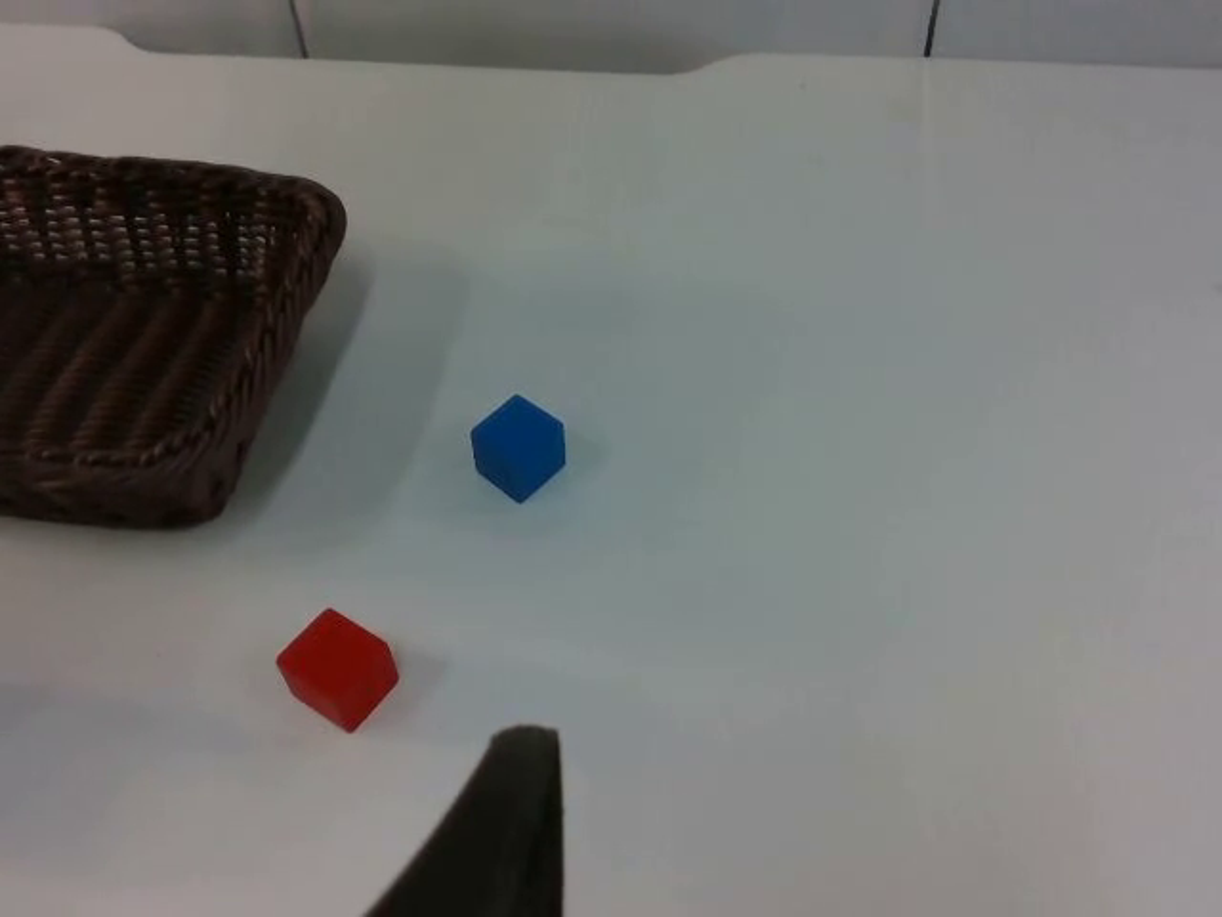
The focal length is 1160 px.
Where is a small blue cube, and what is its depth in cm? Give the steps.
Location: (518, 449)
Opposite edges: (486, 414), (551, 479)
Size in pixels = √((551 - 486)² + (479 - 414)²) = 92 px
True size ≈ 4.0 cm
Depth = focal length × true size / size in pixels = 1160 × 4.0 / 92 = 50.4 cm
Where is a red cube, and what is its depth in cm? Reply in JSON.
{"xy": [338, 669], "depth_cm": 42.3}
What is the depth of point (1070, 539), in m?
0.487
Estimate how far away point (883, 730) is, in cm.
43.2
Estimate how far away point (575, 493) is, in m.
0.511
